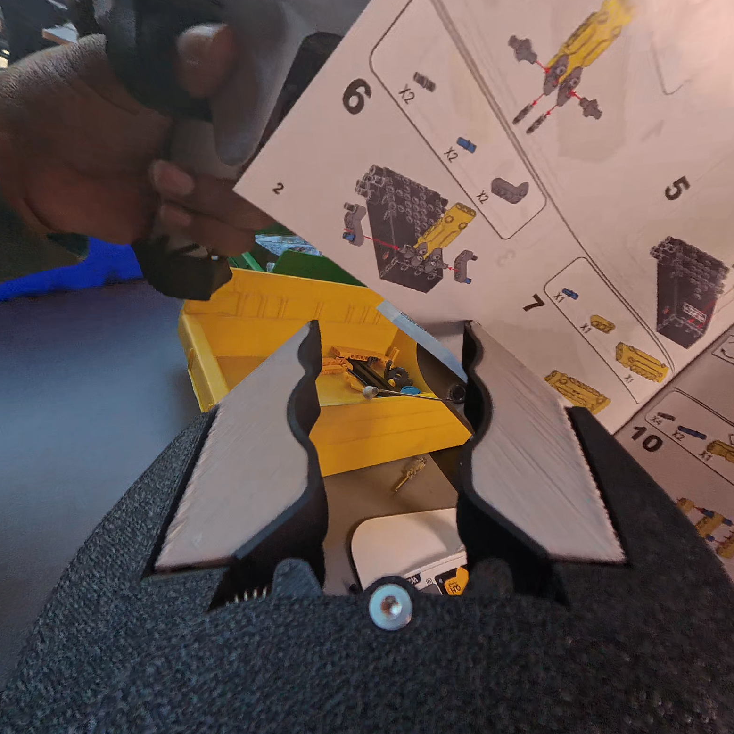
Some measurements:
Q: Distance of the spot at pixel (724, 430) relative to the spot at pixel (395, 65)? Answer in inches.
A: 7.0 in.
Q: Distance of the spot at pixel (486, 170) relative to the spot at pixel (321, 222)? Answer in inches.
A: 2.1 in.
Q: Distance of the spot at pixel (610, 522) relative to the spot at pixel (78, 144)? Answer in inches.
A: 8.5 in.
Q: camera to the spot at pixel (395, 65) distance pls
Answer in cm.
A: 9.8 cm.
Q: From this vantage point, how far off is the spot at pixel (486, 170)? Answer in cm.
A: 11.4 cm.
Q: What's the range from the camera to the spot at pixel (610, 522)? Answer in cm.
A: 6.4 cm.
